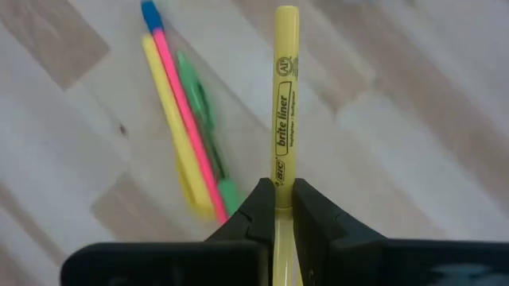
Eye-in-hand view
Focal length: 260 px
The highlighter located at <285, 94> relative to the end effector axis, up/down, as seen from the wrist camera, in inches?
Up: 1.5 inches.
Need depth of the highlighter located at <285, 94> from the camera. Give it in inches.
3.8 inches.
